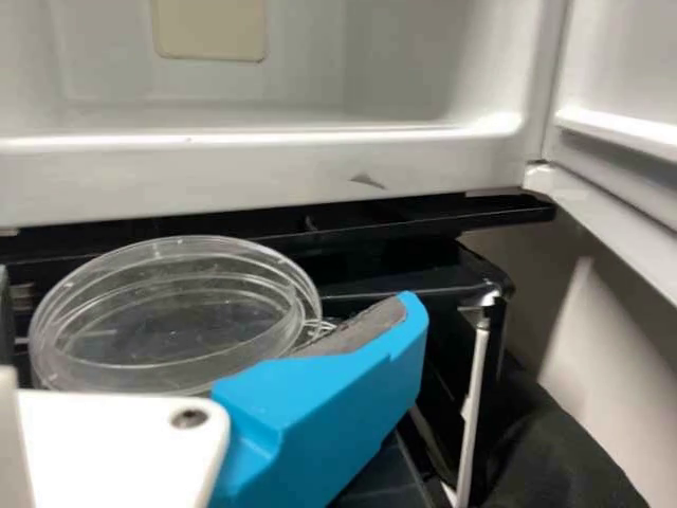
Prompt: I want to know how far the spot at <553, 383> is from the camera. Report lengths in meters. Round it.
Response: Approx. 0.36 m.

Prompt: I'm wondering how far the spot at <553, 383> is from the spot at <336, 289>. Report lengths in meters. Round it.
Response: Approx. 0.21 m.

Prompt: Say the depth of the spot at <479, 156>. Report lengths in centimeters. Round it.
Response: Approx. 28 cm.

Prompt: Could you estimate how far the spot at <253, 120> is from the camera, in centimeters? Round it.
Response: Approx. 41 cm.

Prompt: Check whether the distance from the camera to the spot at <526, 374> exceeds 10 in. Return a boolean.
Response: True

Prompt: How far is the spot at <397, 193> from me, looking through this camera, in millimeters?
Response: Approx. 264 mm.

